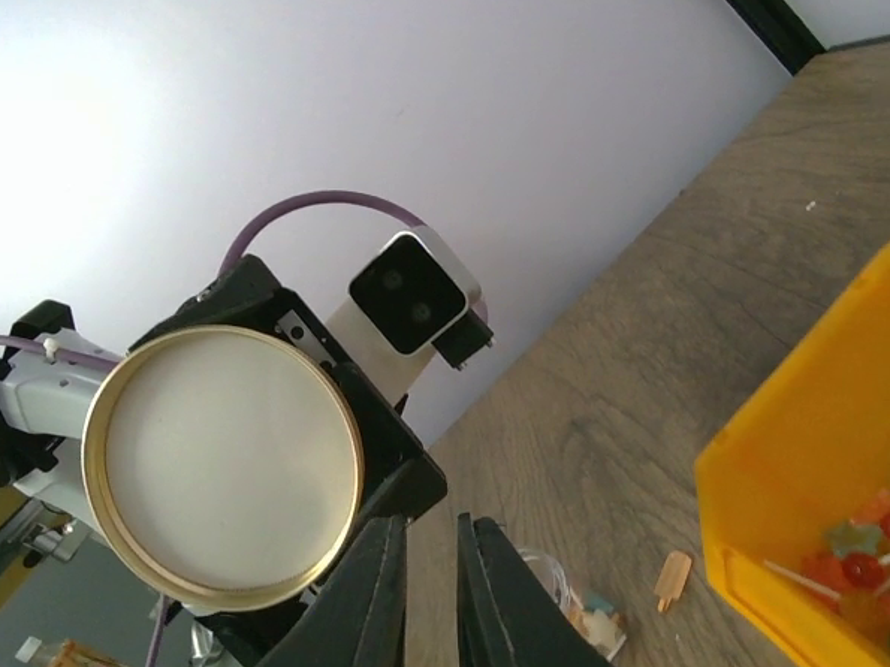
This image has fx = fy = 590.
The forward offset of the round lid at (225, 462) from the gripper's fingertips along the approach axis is 7.1 cm.
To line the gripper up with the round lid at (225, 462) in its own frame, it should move 6.1 cm left and 3.7 cm down.
